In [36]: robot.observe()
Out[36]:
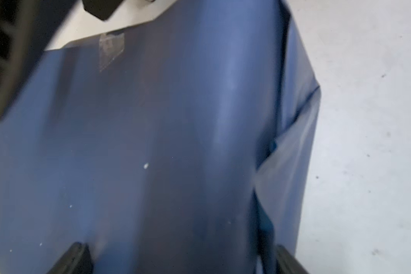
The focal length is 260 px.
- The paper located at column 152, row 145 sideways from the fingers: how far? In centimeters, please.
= 0.9 to the left
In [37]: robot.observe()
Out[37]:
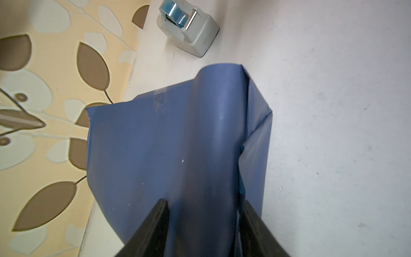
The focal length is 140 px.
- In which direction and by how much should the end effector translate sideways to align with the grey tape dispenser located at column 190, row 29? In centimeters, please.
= 1.7 to the left
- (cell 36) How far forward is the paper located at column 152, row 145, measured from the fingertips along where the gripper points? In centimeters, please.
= 2.1
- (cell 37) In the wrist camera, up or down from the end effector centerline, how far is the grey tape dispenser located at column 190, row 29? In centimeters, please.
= 11.4 up
